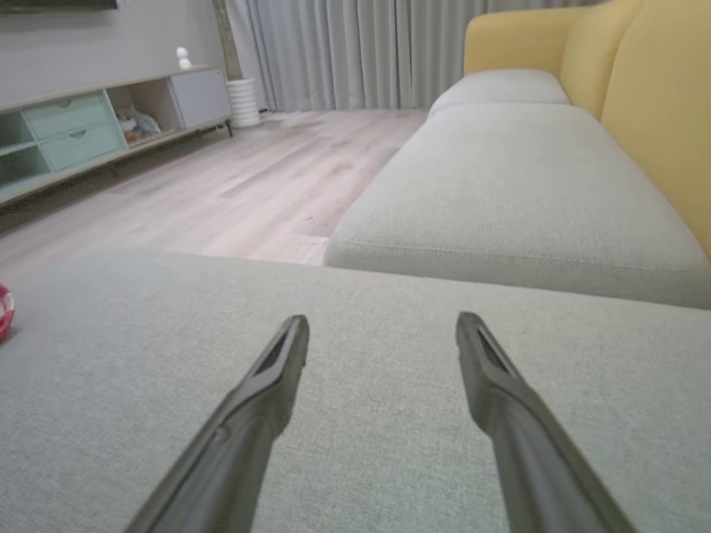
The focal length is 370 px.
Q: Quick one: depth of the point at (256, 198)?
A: 1.76m
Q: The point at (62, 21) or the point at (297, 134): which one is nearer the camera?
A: the point at (62, 21)
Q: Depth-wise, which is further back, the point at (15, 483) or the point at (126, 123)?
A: the point at (126, 123)
